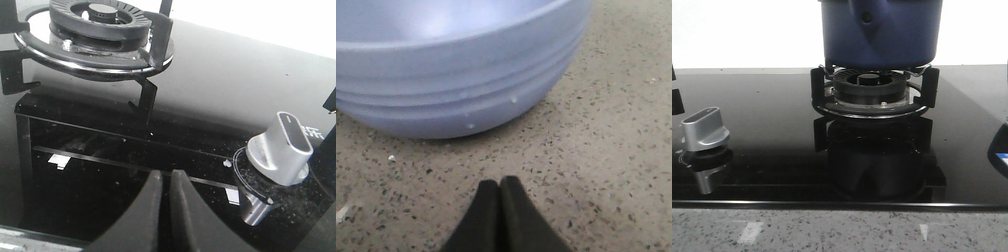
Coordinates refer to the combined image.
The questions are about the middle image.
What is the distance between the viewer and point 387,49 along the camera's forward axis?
115 mm

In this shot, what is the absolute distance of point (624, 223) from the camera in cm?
14.8

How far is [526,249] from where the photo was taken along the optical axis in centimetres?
7.7

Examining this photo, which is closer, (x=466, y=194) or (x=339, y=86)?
(x=339, y=86)

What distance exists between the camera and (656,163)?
168mm

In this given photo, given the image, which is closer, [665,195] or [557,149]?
[665,195]

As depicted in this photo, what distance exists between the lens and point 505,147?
18.4 cm

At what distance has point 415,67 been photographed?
4.74 inches

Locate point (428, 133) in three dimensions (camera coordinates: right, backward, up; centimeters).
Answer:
(-3.2, -15.8, -0.3)

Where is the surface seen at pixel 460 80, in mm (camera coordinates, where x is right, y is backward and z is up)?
(-15, -128, 16)

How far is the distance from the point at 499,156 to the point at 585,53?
0.343 feet

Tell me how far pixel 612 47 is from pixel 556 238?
0.626ft

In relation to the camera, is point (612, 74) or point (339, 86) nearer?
point (339, 86)

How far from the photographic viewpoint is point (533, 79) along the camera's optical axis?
0.471 feet

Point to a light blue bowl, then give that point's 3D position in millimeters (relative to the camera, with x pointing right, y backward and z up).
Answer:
[444, 42], at (-18, -114, 26)

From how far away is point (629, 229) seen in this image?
14.6cm

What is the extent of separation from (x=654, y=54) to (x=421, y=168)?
0.520ft

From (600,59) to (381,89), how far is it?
15.0 cm
